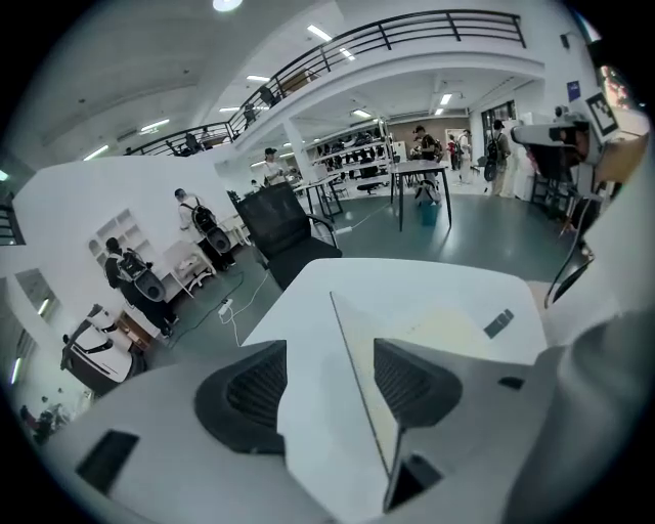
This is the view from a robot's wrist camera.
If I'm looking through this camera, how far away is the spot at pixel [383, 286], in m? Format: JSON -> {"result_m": 0.350}
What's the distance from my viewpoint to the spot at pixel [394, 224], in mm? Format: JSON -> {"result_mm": 2119}
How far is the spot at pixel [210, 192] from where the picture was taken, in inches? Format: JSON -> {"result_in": 102.1}
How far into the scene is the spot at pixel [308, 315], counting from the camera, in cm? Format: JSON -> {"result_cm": 34.6}
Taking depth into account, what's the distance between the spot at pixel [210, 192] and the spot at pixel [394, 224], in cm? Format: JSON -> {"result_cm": 360.5}
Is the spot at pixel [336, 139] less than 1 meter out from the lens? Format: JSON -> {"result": false}
